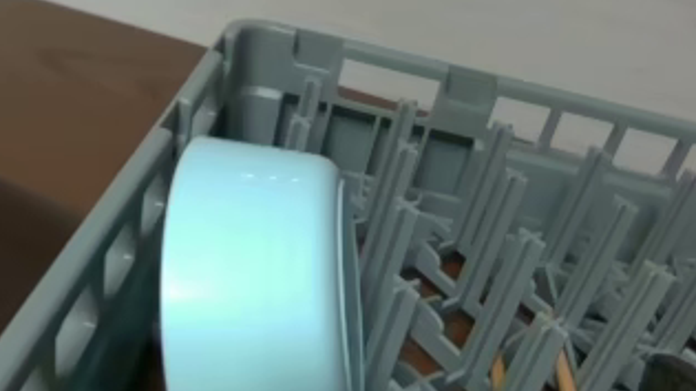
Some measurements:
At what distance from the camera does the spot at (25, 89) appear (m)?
Around 0.48 m.
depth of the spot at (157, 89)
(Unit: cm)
53 cm from the camera.
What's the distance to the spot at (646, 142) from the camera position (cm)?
Looks like 50 cm.
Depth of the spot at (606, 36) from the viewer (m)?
Estimated at 0.57 m.
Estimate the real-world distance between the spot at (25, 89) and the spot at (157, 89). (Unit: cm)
Estimated: 10 cm.
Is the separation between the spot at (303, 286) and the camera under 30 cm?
Yes.
